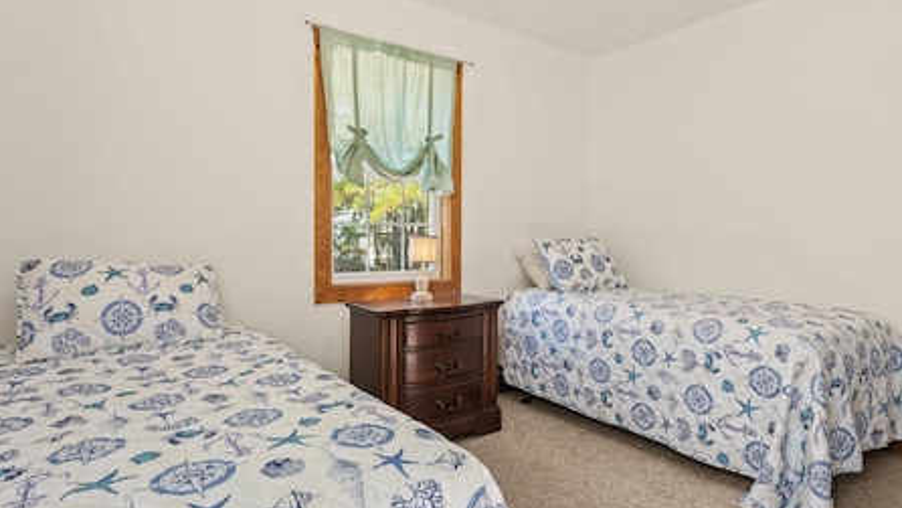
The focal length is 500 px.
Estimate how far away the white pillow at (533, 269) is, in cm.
351.4
